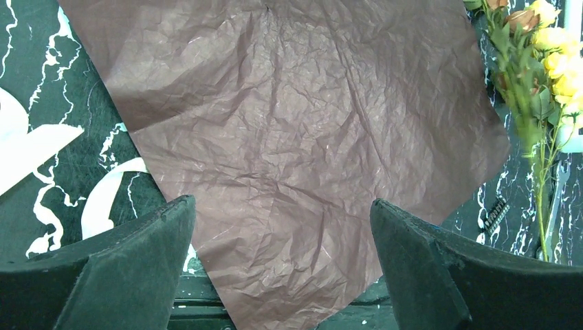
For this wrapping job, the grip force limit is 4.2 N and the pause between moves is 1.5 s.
Seen from the camera, which is farther off, pixel 400,57 or the ribbon at 41,148? -> Pixel 400,57
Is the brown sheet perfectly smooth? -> No, it's creased.
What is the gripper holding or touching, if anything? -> The gripper doesn't appear to be holding anything, as its jaws are open with nothing gripped between them.
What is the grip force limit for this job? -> The grip force limit is 4.2 N.
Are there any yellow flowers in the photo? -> Yes, there are yellow flowers at the right side.
